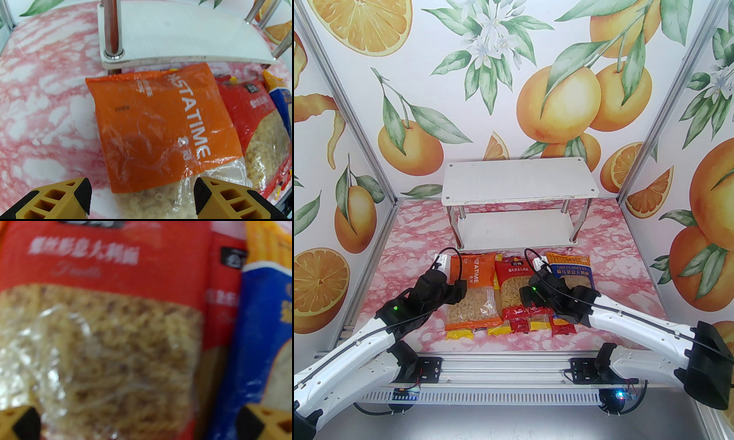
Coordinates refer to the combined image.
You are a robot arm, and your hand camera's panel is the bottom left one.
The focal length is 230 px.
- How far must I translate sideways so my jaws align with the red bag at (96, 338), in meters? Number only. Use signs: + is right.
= -0.026
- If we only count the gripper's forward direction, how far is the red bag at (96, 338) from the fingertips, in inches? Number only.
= 2.1
